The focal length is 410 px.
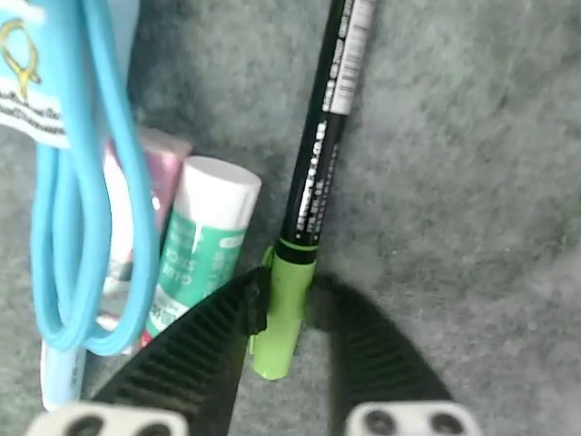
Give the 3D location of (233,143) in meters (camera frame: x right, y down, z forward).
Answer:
(-0.018, -0.020, 0.110)

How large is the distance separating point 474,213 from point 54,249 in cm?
11.2

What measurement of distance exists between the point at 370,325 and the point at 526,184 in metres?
0.059

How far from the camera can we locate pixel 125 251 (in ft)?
0.350

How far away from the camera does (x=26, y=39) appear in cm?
8.3

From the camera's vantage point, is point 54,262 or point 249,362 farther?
point 249,362

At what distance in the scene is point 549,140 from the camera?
4.35 inches

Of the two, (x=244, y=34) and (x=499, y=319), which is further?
(x=499, y=319)

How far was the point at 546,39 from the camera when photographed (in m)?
0.102

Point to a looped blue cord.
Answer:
(82, 182)

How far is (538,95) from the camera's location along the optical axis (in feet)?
0.350

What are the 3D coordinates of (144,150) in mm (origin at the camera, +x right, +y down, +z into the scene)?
(-36, -16, 96)

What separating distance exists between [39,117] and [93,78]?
16 mm

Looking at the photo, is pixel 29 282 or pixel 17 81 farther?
pixel 29 282

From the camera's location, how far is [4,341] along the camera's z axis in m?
0.130

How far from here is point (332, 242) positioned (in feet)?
0.393

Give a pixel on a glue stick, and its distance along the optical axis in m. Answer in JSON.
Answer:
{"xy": [195, 250], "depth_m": 0.103}

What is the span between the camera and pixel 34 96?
88mm

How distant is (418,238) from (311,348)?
0.162ft

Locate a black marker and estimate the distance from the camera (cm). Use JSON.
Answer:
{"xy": [325, 145], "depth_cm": 10.3}
